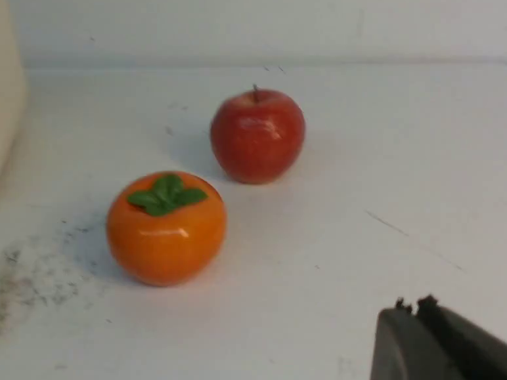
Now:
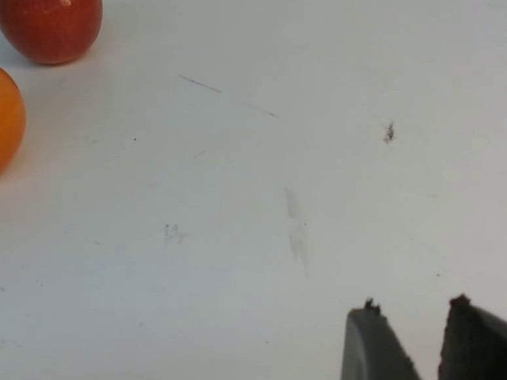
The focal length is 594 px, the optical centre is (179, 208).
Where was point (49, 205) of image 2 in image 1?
[234, 318]
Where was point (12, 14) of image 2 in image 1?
[227, 139]
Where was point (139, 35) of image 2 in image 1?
[333, 169]
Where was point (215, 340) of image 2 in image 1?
out of view
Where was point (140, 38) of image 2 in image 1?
[333, 172]
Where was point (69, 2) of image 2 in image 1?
[278, 136]
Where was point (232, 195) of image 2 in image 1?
hidden
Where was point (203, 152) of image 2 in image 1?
[388, 298]
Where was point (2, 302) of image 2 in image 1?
out of view
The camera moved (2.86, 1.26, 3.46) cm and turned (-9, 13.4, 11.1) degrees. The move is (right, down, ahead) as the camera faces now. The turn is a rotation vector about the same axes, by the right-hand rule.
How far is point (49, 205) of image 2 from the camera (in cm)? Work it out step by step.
Match in image 1: (234, 318)
Lens distortion: small
Corrected for the turn = (234, 318) rotated by (9, -13.4, -11.1) degrees = (106, 225)
Disparity in x = 106 - 49 = 57 px
Pixels from centre = 106 - 179 = -73 px
Depth = (focal length * move right - pixels from centre * move ahead) / disparity = (594 * 2.86 - (-73) * 3.46) / 57 = (1698.84 - (-252.58)) / 57 = 1951.42 / 57 = 34.2 cm
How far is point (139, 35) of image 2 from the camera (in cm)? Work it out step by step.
Match in image 1: (333, 169)
Lens distortion: small
Corrected for the turn = (333, 169) rotated by (9, -13.4, -11.1) degrees = (174, 61)
Disparity in x = 174 - 139 = 35 px
Pixels from centre = 174 - 179 = -5 px
Depth = (focal length * move right - pixels from centre * move ahead) / disparity = (594 * 2.86 - (-5) * 3.46) / 35 = (1698.84 - (-17.3)) / 35 = 1716.14 / 35 = 49.0 cm
